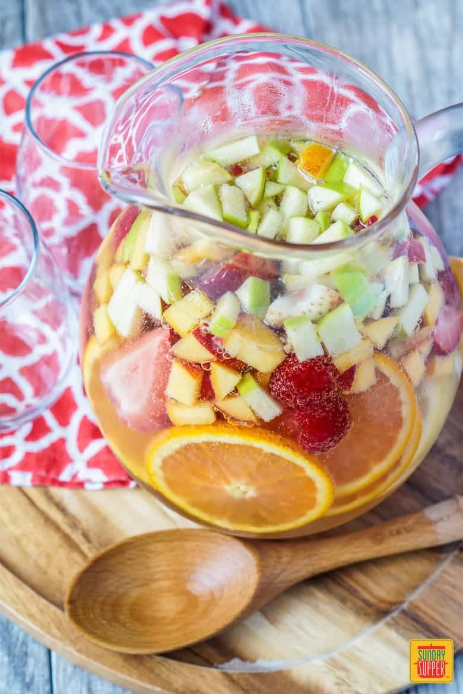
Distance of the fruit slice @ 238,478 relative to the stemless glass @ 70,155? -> Approximately 25.7 centimeters.
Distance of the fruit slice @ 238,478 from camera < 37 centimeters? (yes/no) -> No
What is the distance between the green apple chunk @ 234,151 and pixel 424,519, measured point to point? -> Roughly 18.0 centimeters.
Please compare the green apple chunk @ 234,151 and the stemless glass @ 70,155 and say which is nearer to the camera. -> I'd say the green apple chunk.
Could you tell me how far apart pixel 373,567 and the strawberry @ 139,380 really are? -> About 14.7 centimeters apart.
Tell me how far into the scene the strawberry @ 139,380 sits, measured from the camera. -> Somewhere near 49.1 centimeters.
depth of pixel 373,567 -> Roughly 56.5 centimeters from the viewpoint.
